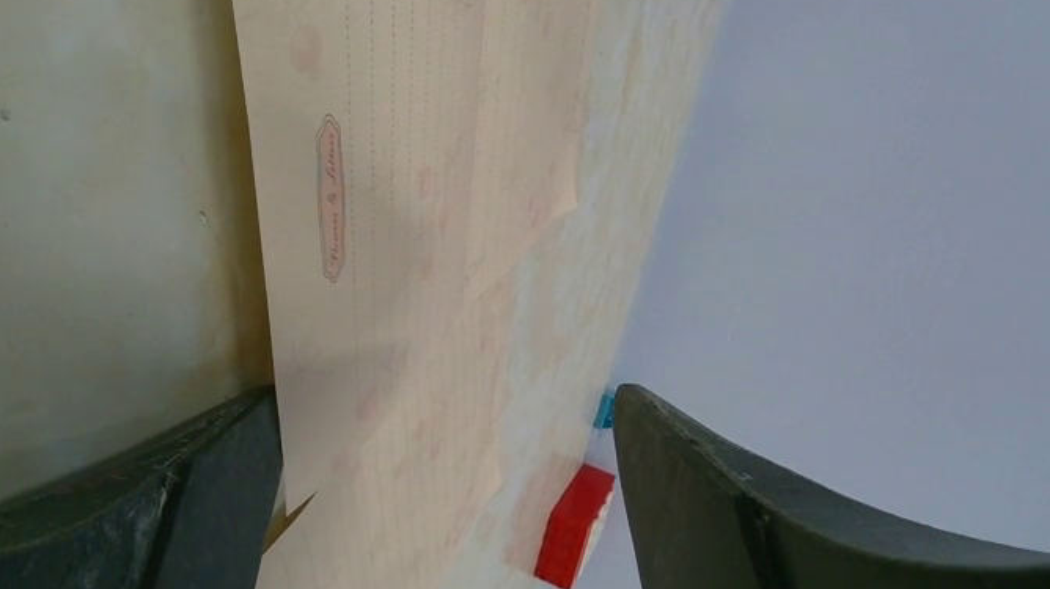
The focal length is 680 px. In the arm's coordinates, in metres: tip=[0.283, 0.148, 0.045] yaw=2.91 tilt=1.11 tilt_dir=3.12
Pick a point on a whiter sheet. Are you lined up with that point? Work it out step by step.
Whiter sheet: pixel (415, 24)
Where the gripper would land if it went straight down: (321, 354)
Error right in the picture: about 0.051 m
Error up in the picture: about 0.062 m
Picture right, in the arm's axes = (cos(yaw), sin(yaw)) = (cos(2.91), sin(2.91)) = (-0.973, 0.230)
Picture up, in the arm's axes = (-sin(yaw), cos(yaw)) = (-0.230, -0.973)
Move = error right * picture right + error up * picture up = 0.051 * (-0.973, 0.230) + 0.062 * (-0.230, -0.973) = (-0.064, -0.049) m
Target = tip + move = (0.283, 0.148) + (-0.064, -0.049) = (0.219, 0.099) m
Distance to move = sqrt((-0.064)^2 + (-0.049)^2) = 0.081 m
Lined up (within 0.02 m)? 0.081 >= 0.02, so no
